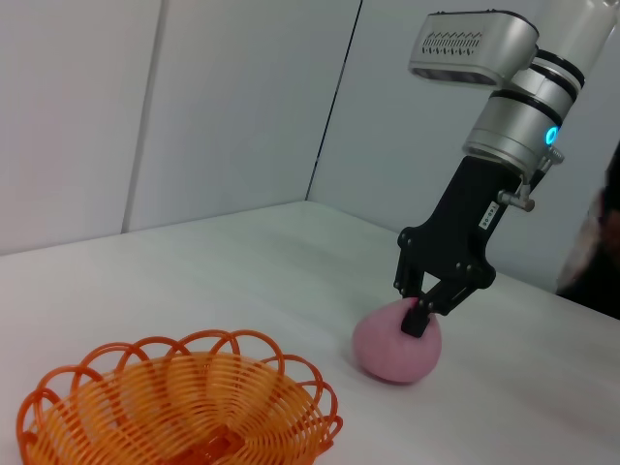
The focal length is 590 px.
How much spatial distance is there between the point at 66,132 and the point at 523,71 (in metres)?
0.35

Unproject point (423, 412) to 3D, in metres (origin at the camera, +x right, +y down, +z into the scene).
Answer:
(0.085, 0.125, 0.419)

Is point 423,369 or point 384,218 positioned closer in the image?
point 423,369

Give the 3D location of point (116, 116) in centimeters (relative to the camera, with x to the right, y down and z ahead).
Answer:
(-16.4, -10.4, 52.1)

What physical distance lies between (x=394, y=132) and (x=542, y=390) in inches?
17.62

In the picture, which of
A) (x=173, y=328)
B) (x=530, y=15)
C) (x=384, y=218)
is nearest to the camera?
(x=173, y=328)

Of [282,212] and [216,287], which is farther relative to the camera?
[282,212]

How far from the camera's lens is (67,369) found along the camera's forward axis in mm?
286

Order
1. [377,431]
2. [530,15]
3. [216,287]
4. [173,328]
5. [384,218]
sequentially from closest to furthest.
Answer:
1. [377,431]
2. [173,328]
3. [216,287]
4. [530,15]
5. [384,218]

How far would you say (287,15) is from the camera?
683 millimetres

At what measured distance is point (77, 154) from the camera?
500mm

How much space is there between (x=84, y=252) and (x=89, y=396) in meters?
0.25

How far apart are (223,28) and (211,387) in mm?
390

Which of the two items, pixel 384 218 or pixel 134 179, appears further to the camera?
pixel 384 218

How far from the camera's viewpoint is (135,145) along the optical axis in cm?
55.2

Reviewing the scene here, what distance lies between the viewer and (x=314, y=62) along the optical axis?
0.77 m

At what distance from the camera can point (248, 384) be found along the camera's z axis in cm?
35.2

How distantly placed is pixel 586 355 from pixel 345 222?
362 millimetres

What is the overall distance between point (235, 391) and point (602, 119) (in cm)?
62.4

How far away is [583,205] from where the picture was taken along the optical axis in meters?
0.78

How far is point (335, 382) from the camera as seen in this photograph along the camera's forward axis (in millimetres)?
425

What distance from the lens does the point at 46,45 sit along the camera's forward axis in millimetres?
438

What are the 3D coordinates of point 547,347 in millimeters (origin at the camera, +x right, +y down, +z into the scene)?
(245, 112, 596)
